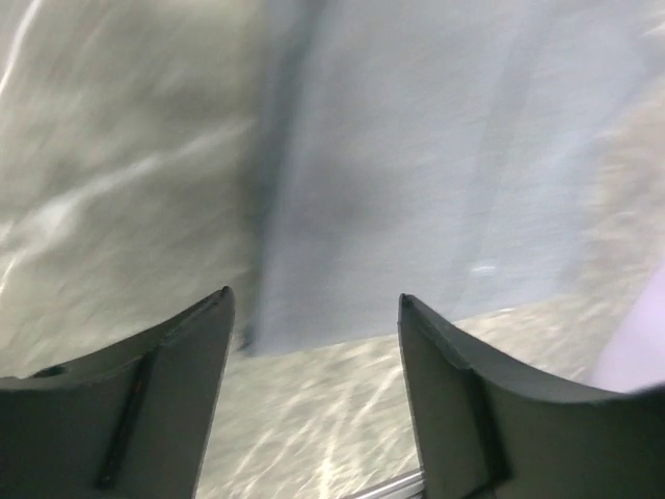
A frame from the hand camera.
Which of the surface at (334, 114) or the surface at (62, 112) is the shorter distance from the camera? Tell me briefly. the surface at (62, 112)
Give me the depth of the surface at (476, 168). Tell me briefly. The depth is 10.2 inches.
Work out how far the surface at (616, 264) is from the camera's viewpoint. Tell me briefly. Estimated at 18.9 inches.
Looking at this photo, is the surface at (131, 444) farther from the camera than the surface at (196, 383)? no
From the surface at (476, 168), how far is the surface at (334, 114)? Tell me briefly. Estimated: 4.7 inches.
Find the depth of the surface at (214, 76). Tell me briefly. 6.1 inches, roughly.
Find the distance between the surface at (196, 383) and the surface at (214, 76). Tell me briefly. It comes to 4.4 inches.
